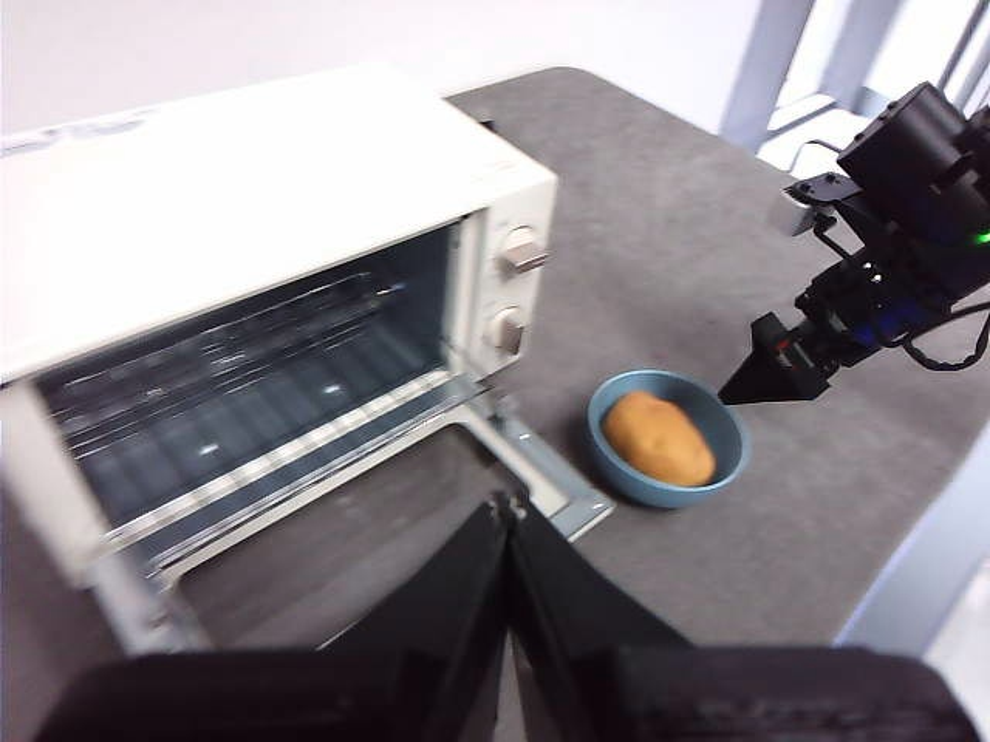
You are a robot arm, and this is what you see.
Q1. Work out how far the potato at <647, 428> is from the cream Toshiba oven at <269, 285>. [inches]
A1. 11.7 in.

Q2. Sanity check: how long is the potato at <647, 428> really, in inches?
A2. 3.5 in.

Q3. i need the depth for the potato at <647, 428>
[inches]
A3. 21.0 in.

Q4. What's the z-distance of the cream Toshiba oven at <269, 285> from the camera, in inches?
A4. 14.7 in.

